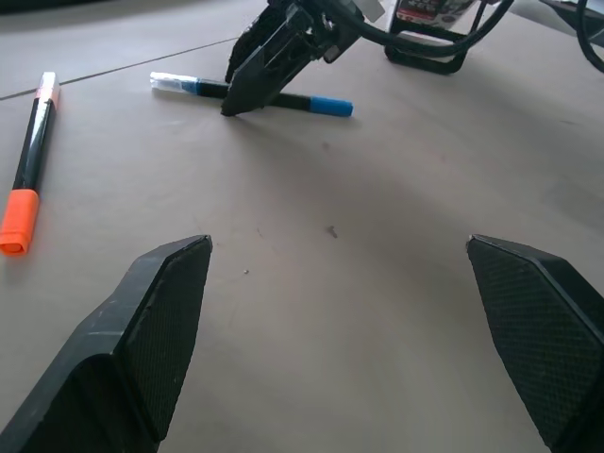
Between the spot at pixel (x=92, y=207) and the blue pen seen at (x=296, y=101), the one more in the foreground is the spot at pixel (x=92, y=207).
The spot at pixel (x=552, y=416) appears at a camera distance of 6.6 cm.
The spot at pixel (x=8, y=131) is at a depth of 18.9 cm.
